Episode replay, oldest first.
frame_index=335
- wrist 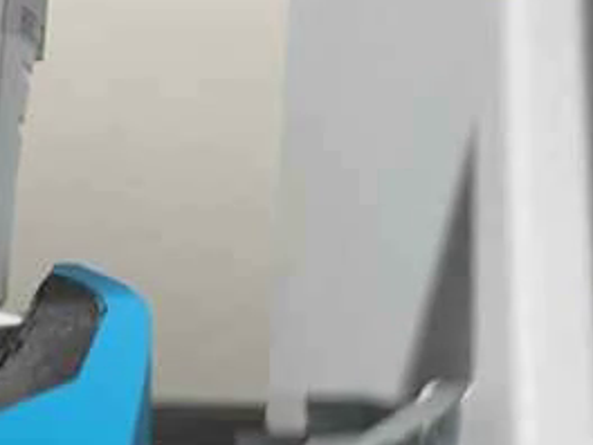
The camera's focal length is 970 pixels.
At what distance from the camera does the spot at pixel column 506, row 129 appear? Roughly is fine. Its depth is about 24 cm.
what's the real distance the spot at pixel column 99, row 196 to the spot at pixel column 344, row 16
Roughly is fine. It's about 43 cm.
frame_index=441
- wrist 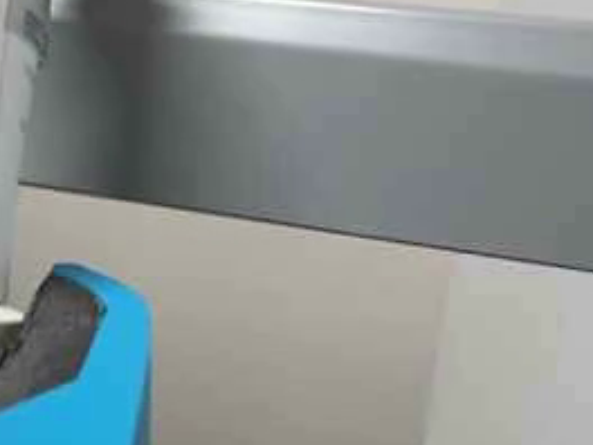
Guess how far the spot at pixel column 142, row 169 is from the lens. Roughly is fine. About 21 cm from the camera.
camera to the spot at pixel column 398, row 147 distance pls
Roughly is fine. Roughly 21 cm.
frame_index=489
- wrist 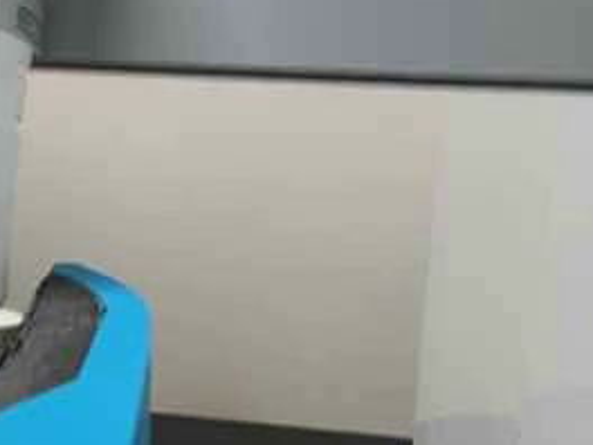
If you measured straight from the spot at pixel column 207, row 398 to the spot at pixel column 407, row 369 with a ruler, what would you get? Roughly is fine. About 17 cm.
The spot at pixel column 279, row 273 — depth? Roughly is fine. Approximately 80 cm.
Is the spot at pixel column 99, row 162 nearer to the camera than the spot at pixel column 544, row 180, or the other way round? I'd say the spot at pixel column 544, row 180.
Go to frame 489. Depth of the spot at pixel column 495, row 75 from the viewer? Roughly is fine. 18 cm or so.
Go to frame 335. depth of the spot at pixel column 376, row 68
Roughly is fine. It's about 45 cm away.
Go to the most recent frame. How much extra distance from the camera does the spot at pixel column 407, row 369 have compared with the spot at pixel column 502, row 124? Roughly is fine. By about 39 cm.
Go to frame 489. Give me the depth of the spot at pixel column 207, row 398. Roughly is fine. Somewhere near 84 cm.
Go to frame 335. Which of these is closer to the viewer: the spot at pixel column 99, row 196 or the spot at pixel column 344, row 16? That's the spot at pixel column 344, row 16.
